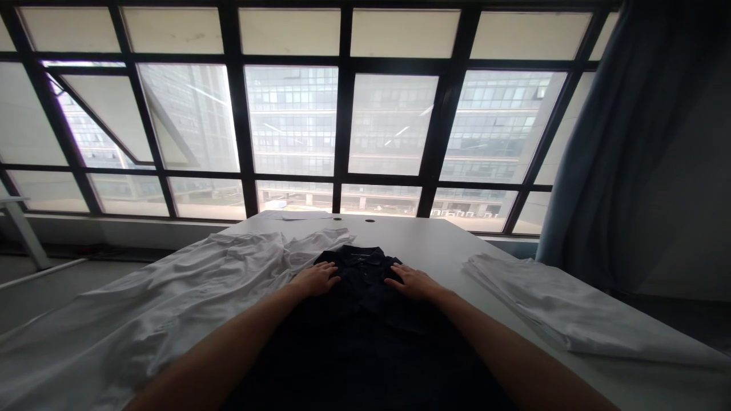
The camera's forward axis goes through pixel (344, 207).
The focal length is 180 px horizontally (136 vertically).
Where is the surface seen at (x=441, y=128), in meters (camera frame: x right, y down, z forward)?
(0.784, -0.847, 1.468)

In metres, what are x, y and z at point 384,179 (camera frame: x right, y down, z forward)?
(0.356, -0.319, 1.588)

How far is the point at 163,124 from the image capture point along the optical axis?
5.786 feet

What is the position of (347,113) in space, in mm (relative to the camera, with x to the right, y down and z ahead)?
(32, -993, 1444)

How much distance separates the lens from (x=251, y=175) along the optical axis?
1651 millimetres

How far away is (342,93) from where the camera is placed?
4.622ft

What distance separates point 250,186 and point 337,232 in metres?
1.322

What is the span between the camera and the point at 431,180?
1624 millimetres

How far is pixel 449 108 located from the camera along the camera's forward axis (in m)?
1.450

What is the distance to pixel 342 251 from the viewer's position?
2.033 feet

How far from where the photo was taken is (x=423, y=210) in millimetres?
1765

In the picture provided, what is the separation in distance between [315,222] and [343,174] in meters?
0.677

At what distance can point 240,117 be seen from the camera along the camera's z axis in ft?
4.757

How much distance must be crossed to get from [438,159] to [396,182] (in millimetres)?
449

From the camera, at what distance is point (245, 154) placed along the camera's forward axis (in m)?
1.563

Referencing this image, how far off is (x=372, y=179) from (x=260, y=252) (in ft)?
3.956

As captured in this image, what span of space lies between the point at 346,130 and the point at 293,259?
1.392 m
